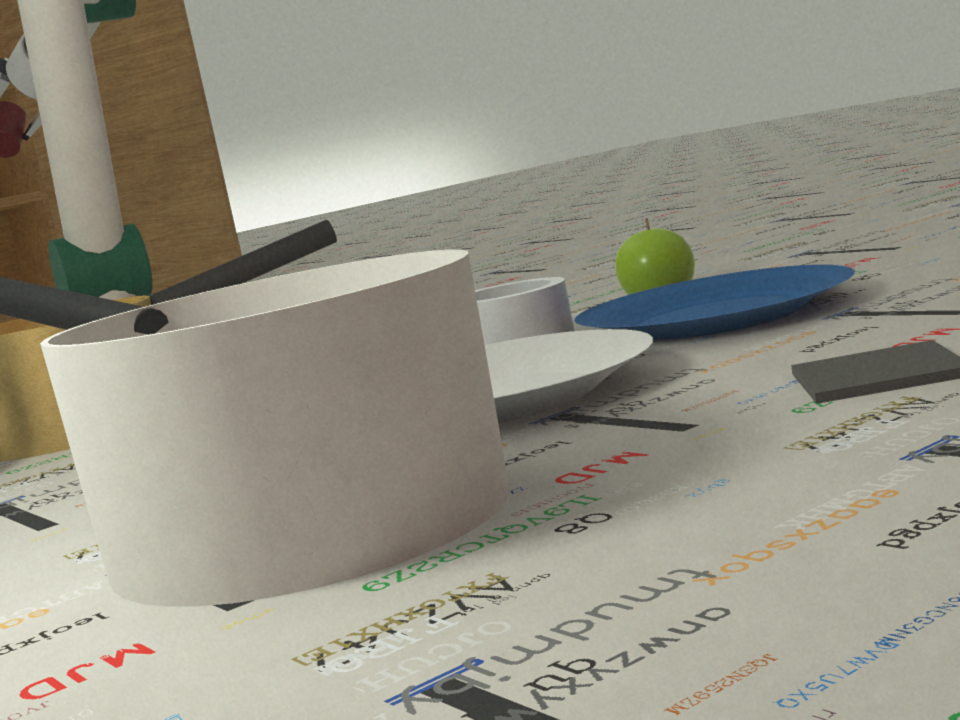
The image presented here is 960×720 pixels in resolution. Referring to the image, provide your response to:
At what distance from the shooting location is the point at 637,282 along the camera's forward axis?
111.6 centimetres

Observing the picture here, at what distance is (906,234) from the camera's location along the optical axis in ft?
4.121

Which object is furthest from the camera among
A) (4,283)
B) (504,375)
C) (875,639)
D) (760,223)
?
(760,223)

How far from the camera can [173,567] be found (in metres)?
0.548

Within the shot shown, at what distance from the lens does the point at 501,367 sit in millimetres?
918

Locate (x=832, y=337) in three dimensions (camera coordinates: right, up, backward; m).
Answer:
(0.224, 0.014, -0.838)

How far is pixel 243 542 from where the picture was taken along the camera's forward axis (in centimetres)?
53.6

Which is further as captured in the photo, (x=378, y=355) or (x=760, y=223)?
(x=760, y=223)

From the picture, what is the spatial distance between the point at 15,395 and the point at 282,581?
0.528 meters

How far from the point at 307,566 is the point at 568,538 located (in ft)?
0.351

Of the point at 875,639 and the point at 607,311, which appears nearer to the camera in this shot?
the point at 875,639

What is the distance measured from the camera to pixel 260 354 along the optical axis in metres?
0.521

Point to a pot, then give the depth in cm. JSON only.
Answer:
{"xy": [276, 425], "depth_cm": 52.7}

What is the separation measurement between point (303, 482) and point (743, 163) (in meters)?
2.663

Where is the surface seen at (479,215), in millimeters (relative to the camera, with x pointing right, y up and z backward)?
(-1, 342, -3119)

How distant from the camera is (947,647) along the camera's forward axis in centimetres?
37.1

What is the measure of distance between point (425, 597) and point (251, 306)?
0.262m

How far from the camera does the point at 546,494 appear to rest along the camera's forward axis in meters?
0.610

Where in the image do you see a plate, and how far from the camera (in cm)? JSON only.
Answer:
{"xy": [716, 301], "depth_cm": 105.3}
